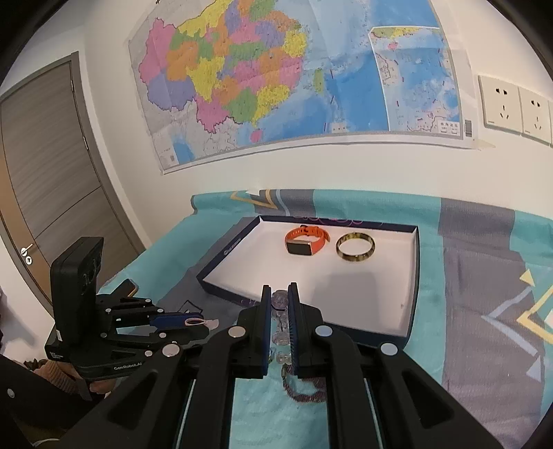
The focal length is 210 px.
depth of the surface at column 265, row 225
In centimetres, please. -> 42.5 cm
I'm trying to tell which is farther from the camera, the surface at column 285, row 372 or the surface at column 168, row 229. -> the surface at column 168, row 229
Work out how far the surface at column 280, row 152 is from the camera's viewpoint. In centimetres, please. -> 42.5 cm
When you look at this picture and think about how far things are from the camera, which would you say is nearer, the surface at column 455, row 184 or the surface at column 205, row 147? -> the surface at column 455, row 184
Camera distance of the surface at column 113, row 182 in centimetres? -> 107.2 cm
Say how far the surface at column 285, row 372 is from the surface at column 455, row 184. In centimetres, please. -> 38.5 cm
